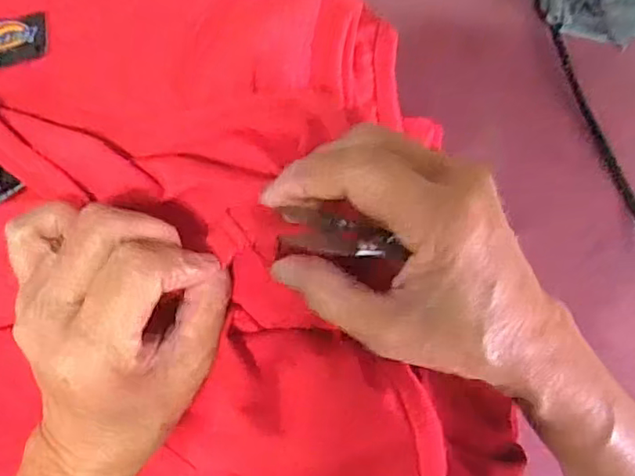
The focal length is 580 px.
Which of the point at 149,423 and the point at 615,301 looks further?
the point at 615,301

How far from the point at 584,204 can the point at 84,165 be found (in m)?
0.34

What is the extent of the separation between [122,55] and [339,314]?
0.545ft

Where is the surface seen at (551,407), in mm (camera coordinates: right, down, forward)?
(101, 74, 244)

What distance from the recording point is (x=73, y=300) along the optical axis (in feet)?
0.68

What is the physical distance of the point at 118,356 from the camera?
204 millimetres

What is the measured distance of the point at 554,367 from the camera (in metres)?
0.24

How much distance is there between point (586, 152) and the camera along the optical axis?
1.421 feet

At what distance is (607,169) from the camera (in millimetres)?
433

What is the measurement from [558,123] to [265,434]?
32.6 centimetres

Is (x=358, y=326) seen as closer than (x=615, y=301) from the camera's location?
Yes

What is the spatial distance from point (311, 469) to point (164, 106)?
0.18 m

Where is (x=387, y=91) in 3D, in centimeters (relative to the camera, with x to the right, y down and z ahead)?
(4.2, -8.5, 36.6)

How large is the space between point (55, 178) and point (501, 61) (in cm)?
31.7

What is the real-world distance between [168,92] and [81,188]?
0.06 m

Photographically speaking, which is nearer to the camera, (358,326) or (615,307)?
(358,326)

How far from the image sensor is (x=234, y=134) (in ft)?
0.93

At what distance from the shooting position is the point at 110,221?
215 millimetres

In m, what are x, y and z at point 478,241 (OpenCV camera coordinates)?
(0.059, 0.002, 0.216)

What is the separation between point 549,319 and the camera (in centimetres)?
24.5

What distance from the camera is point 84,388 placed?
20.4cm
